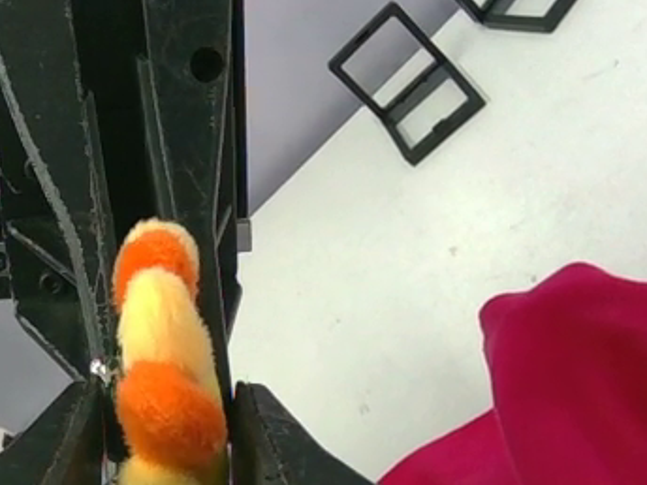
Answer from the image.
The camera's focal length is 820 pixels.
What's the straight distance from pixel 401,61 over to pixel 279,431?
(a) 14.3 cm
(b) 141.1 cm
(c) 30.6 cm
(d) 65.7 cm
(d) 65.7 cm
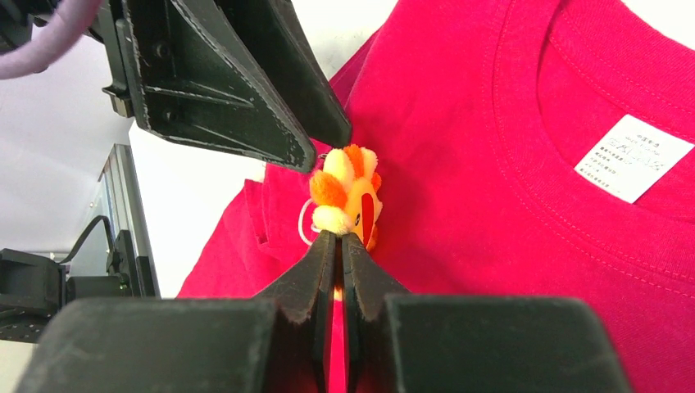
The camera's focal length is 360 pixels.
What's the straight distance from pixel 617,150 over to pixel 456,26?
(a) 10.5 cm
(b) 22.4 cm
(a) 10.5 cm
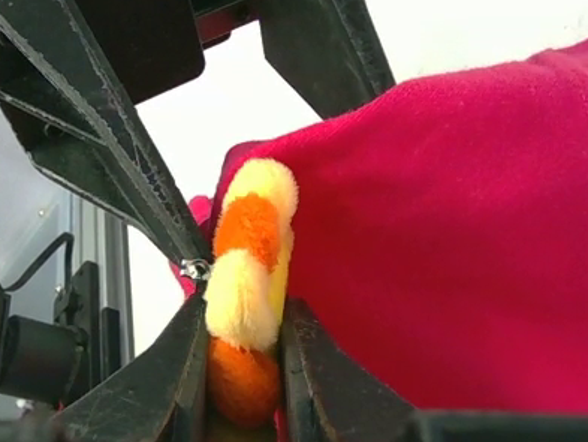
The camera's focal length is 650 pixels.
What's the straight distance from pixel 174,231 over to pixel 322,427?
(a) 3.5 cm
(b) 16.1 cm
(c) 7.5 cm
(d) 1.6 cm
(c) 7.5 cm
